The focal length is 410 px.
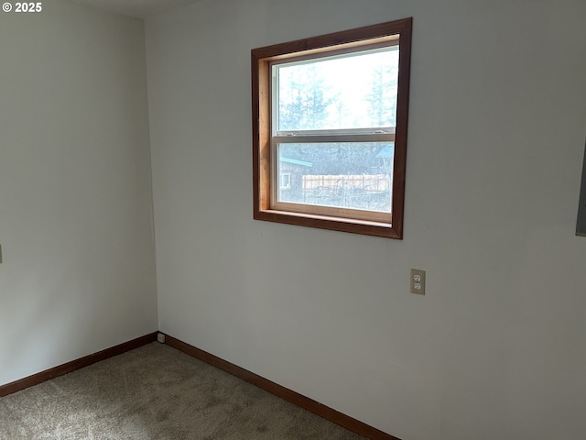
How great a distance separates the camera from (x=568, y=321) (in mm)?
1659

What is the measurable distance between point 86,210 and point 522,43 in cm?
282

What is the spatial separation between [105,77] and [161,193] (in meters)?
0.93

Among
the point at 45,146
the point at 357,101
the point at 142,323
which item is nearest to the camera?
the point at 357,101

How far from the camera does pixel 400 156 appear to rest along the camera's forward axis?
78.6 inches

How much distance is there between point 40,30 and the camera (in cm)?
262

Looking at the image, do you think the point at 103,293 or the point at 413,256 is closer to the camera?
the point at 413,256

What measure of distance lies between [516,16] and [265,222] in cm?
166

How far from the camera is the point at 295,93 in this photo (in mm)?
2465

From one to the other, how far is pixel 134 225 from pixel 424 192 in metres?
2.31

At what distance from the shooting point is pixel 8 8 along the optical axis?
8.13 feet

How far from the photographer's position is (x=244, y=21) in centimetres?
254

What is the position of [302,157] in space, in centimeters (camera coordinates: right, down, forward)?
(6, -38, 248)

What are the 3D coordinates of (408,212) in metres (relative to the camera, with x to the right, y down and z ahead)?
(0.57, -0.04, 2.02)

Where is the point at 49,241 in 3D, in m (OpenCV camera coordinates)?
(-1.66, 0.15, 2.80)

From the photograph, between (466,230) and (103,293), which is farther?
(103,293)

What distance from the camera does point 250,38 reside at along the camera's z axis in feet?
8.25

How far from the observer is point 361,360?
2281mm

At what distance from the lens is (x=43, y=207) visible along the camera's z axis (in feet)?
9.00

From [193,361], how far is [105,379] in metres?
0.61

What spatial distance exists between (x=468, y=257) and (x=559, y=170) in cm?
51

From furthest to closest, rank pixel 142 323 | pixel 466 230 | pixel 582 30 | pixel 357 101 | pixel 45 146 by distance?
pixel 142 323, pixel 45 146, pixel 357 101, pixel 466 230, pixel 582 30

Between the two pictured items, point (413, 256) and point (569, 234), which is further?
point (413, 256)
